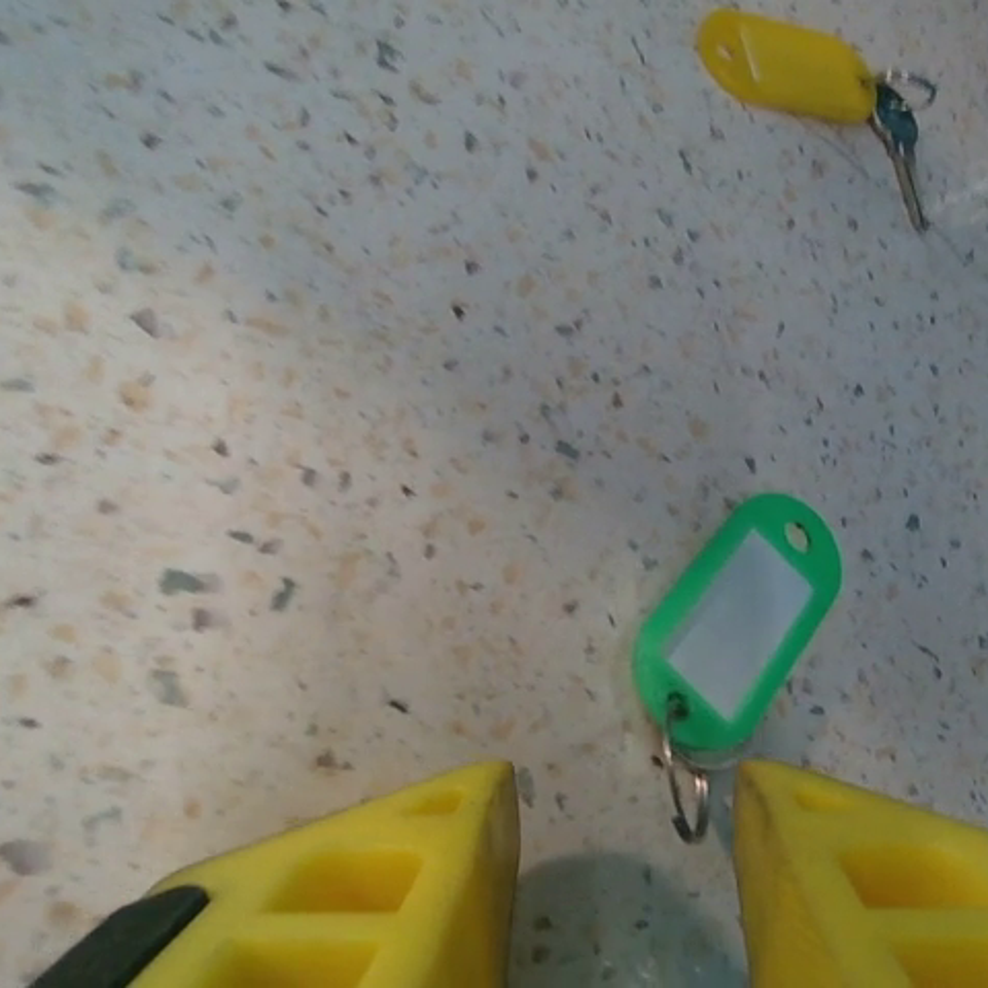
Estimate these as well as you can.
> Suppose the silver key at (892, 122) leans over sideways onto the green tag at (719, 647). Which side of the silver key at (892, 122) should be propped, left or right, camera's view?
left
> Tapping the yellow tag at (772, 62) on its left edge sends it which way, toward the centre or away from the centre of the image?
away from the centre
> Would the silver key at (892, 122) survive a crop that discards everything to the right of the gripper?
no
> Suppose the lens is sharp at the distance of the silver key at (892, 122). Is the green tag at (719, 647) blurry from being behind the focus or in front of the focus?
in front of the focus
